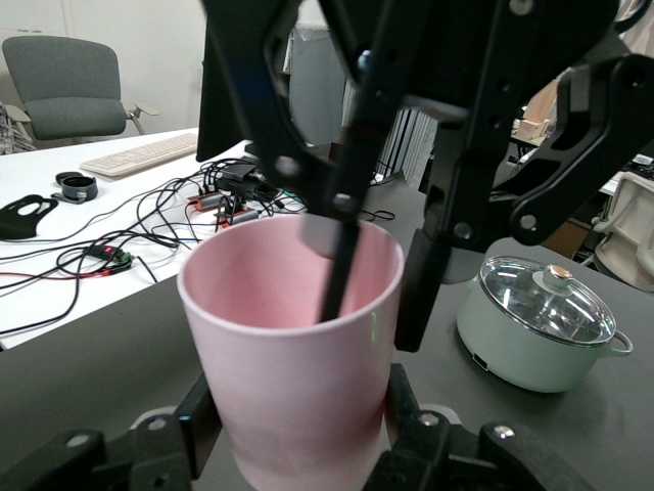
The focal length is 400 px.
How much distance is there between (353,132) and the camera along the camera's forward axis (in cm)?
11.4

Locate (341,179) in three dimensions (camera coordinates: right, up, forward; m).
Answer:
(0.003, 0.021, 0.120)

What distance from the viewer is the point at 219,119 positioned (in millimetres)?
898

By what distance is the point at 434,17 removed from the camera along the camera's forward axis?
0.110m

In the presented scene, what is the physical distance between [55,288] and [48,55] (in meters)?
1.543

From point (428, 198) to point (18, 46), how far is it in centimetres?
214.0

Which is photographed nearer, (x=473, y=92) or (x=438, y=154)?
(x=473, y=92)

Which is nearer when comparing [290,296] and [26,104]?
[290,296]

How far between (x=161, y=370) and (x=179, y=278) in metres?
0.543

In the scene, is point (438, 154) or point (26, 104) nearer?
point (438, 154)

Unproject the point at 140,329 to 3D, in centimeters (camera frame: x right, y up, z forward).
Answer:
(-31.0, -13.1, 64.4)

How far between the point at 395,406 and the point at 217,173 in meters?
1.058

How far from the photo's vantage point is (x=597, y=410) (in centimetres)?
68.5

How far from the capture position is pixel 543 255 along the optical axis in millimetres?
1147

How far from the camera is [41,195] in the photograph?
0.910 m

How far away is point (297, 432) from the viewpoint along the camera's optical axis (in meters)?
0.110

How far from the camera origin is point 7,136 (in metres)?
1.288

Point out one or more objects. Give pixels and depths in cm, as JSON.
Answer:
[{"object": "cup", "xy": [291, 338], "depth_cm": 9.1}]
